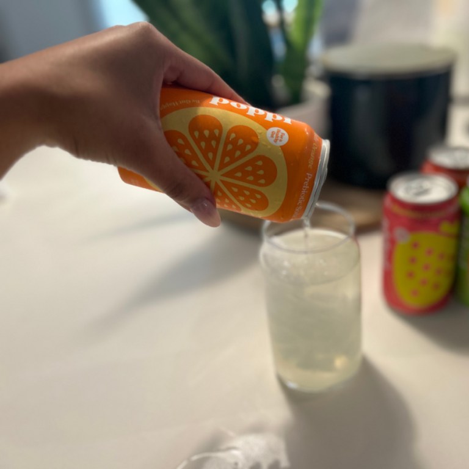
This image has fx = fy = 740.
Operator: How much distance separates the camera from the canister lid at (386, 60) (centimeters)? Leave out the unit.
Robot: 80.0
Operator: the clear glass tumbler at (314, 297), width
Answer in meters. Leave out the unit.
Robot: 0.070
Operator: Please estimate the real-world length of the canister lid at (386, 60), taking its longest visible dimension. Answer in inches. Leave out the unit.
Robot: 5.6
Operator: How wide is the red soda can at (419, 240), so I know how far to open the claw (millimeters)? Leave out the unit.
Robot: 61
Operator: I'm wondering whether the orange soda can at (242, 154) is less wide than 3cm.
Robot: no
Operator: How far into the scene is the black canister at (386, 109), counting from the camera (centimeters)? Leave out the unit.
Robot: 76.4
